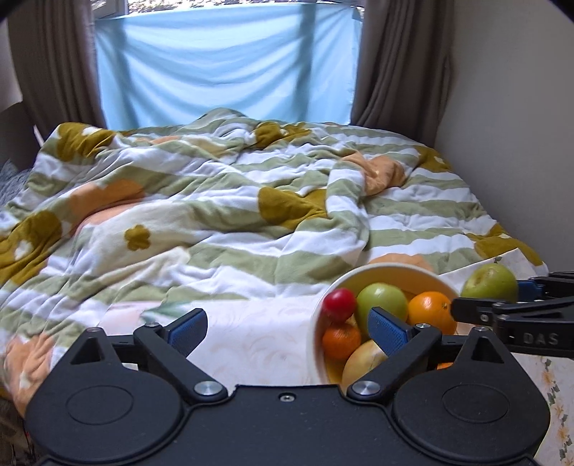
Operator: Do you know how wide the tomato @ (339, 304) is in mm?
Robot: roughly 29mm
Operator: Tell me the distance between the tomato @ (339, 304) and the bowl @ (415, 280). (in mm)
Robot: Roughly 109mm in a straight line.
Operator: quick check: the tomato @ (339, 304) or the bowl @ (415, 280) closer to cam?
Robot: The tomato is nearer.
